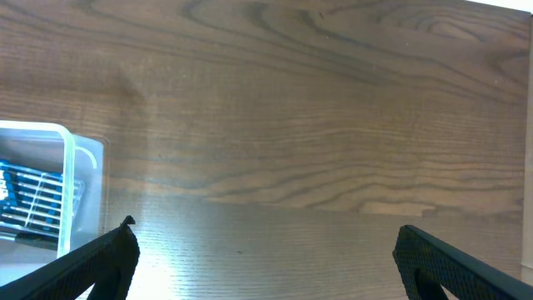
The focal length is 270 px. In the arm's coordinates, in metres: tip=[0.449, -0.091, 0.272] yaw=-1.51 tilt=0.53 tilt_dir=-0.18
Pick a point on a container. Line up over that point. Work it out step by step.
Container: pixel (42, 147)
Going straight down, the gripper lands at: (236, 191)
Offset right in the picture ≈ -0.248 m
Offset up in the picture ≈ 0.056 m
Picture right, in the arm's axes = (cos(yaw), sin(yaw)) = (cos(-1.51), sin(-1.51)) = (0.061, -0.998)
Picture up, in the arm's axes = (-sin(yaw), cos(yaw)) = (0.998, 0.061)
Move = offset right × picture right + offset up × picture up = -0.248 × (0.061, -0.998) + 0.056 × (0.998, 0.061) = (0.041, 0.251) m
New position = tip + move = (0.449, -0.091) + (0.041, 0.251) = (0.490, 0.160) m
Distance to move = √(0.041² + 0.251²) = 0.254 m
Already lined up (within 0.02 m)? 0.254 ≥ 0.02, so no
